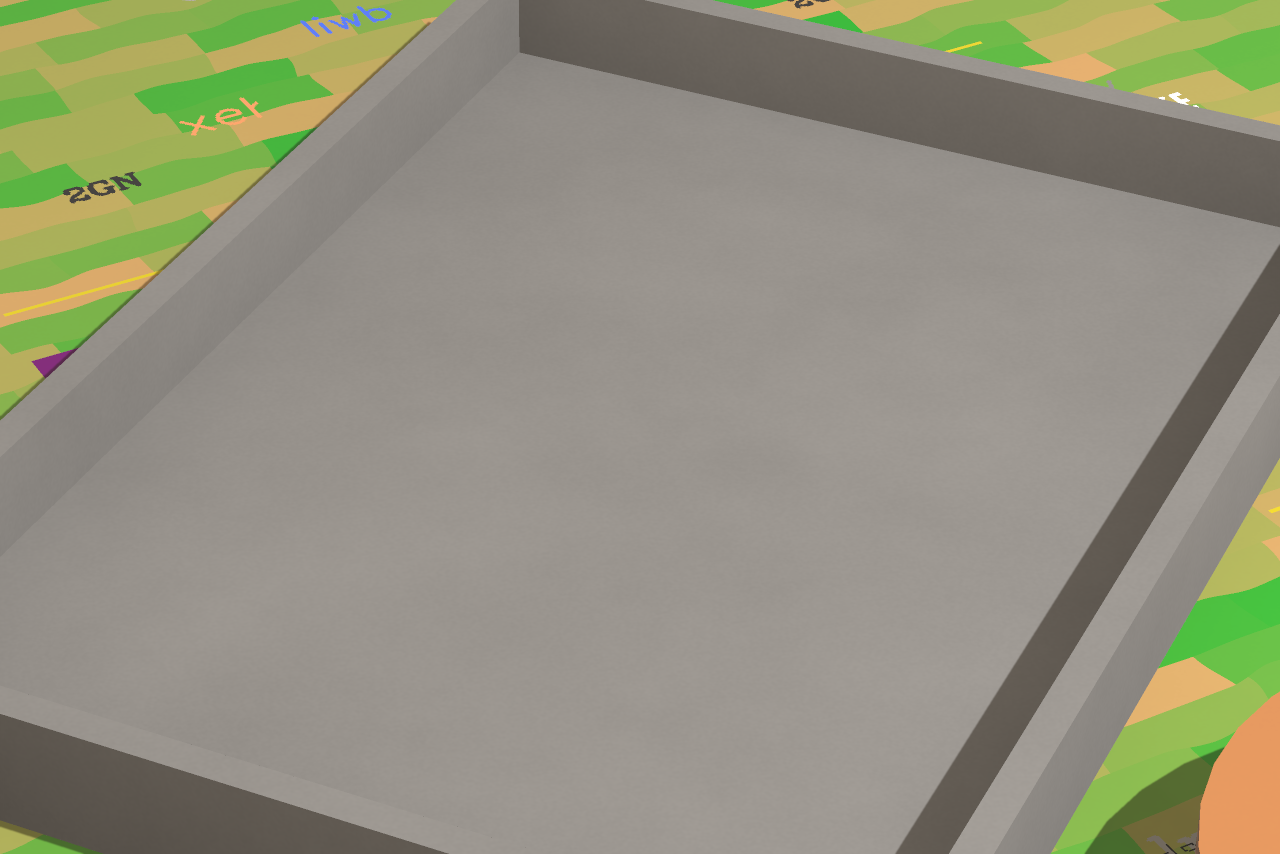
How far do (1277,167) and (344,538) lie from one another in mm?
195

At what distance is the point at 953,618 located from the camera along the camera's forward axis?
618 millimetres

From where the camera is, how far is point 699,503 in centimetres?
64.4

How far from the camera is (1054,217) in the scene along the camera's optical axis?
0.722 m

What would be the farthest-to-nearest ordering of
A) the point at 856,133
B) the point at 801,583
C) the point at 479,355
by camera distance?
the point at 856,133
the point at 479,355
the point at 801,583

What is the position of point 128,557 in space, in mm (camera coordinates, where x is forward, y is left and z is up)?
(630, 83, -21)

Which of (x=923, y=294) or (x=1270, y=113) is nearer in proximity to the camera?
(x=923, y=294)

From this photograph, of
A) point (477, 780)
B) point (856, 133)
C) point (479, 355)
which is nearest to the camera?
point (477, 780)

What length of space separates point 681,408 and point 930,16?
6.27 inches

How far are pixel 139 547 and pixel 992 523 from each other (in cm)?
14.0

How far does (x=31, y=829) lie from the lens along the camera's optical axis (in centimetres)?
57.7

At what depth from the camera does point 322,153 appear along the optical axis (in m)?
0.704

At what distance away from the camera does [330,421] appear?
2.176 ft

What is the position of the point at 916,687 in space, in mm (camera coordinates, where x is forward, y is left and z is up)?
(603, -43, -41)

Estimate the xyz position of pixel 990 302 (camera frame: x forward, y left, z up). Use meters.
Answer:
(0.697, -0.063, 0.022)

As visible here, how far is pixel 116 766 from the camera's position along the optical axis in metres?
0.562

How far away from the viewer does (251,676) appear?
1.981 ft

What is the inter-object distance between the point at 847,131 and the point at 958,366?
0.278ft

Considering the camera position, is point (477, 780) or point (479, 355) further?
point (479, 355)

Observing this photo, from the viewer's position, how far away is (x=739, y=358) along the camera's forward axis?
681 millimetres

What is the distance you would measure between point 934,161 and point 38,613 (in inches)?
8.29

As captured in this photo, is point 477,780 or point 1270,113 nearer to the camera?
point 477,780

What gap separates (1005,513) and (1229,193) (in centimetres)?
10.9
